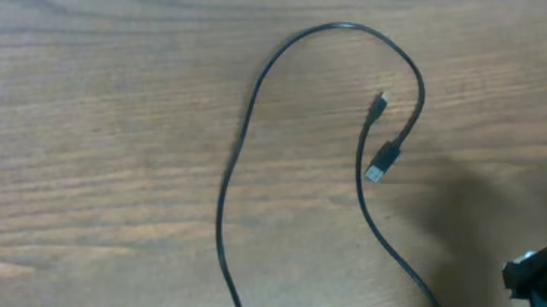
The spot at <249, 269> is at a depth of 40.7 centimetres.
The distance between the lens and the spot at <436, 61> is 47.3 centimetres.
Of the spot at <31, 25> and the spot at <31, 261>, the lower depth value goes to the spot at <31, 261>.
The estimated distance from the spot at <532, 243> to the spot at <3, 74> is 49.4 centimetres.
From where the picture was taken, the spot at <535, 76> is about 47.1 centimetres away.
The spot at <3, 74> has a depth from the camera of 46.0 centimetres.
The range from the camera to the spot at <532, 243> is 41.5 centimetres.
